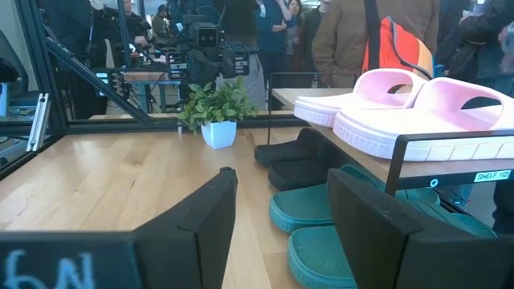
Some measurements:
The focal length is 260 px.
Would the hand remain short of the black slide at (297, 149) following a 0.6 m forward move along its axis?
nope
hmm, the black slide at (297, 149)... left of my hand or right?
To grasp the black slide at (297, 149), the jaws have to slide right.
What's the camera depth reading for the pink slide at (316, 109) in meters?
The distance between the lens and the pink slide at (316, 109) is 0.302 m.
